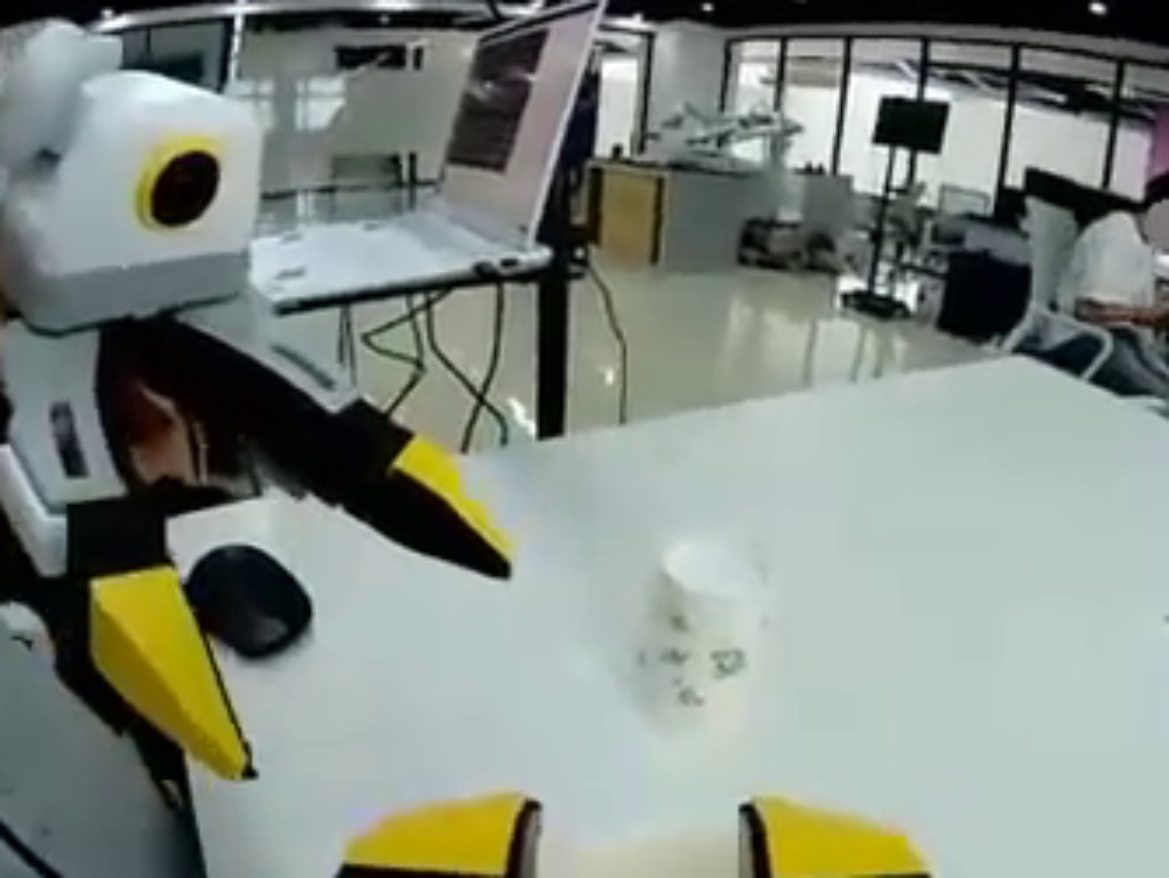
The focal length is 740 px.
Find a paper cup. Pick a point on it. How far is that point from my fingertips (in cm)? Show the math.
Where the fingertips would meet: at (691, 742), depth ≈ 12.8 cm
Paper cup: at (701, 652), depth ≈ 32.7 cm
Ahead = object depth - fingertip depth = 32.7 - 12.8 = 19.9 cm
Right of the fingertips ≈ 2.1 cm
Down from the fingertips ≈ 4.1 cm
Distance = √(ahead² + right² + down²) = √(19.9² + 2.1² + 4.1²) = 20.4 cm
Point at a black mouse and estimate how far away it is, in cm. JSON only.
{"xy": [250, 599], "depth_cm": 39.2}
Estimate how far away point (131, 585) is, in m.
0.13
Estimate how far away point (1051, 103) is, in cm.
428.6
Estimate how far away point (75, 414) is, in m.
0.14
